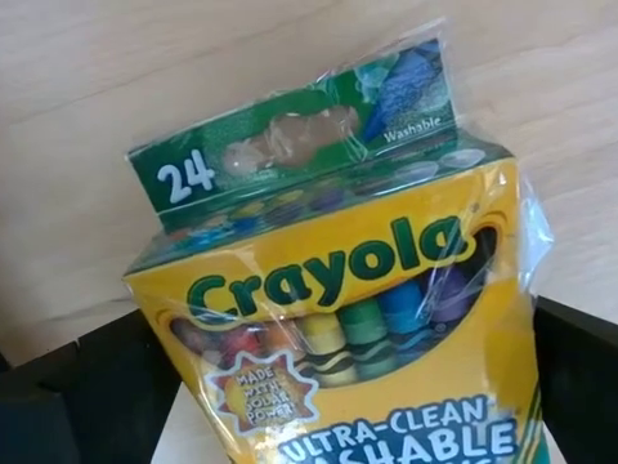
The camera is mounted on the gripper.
I need to know which is nearer the camera, the spot at pixel 0,276 or the spot at pixel 397,375.
A) the spot at pixel 397,375
B) the spot at pixel 0,276
A
Estimate how far from the lens the spot at pixel 332,374 is.
A) 8 cm
B) 5 cm
C) 3 cm
D) 13 cm
A
I want to know how far the spot at pixel 358,110 is from the camera.
A) 9 cm
B) 4 cm
A
distance camera the spot at pixel 590,348
A) 7 cm
B) 2 cm
C) 1 cm
D) 3 cm
A
